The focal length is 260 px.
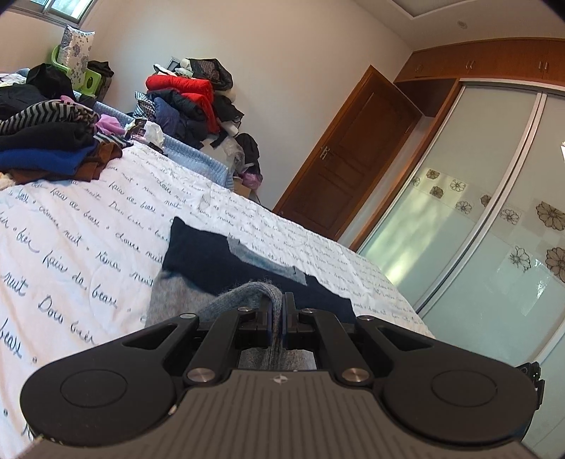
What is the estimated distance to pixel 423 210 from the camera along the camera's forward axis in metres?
1.553

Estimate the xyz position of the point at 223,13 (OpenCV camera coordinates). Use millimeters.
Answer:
(-551, -2231, 1886)

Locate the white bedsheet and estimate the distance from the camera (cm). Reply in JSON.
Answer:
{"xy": [88, 229], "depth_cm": 32.4}

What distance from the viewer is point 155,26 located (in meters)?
1.794

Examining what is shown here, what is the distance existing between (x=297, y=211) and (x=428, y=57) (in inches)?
94.01

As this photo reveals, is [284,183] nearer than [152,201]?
No

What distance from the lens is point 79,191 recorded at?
0.369 metres

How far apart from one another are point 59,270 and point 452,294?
4.879ft

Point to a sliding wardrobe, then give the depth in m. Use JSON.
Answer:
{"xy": [477, 229], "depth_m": 1.108}

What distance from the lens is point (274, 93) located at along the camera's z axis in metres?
2.384

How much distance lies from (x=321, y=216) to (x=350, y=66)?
5.900ft

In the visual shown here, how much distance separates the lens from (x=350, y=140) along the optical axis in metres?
2.721

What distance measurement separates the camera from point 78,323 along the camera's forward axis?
209 millimetres

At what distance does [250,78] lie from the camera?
2269 mm

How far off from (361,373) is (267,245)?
2.042 feet

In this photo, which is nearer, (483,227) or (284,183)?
(483,227)

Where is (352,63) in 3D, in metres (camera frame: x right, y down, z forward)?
(0.806, -1.898, 2.350)

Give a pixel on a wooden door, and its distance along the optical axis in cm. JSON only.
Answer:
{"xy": [352, 152], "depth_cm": 279.2}

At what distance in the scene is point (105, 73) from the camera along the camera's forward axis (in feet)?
5.956

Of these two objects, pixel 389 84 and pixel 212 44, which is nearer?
pixel 212 44
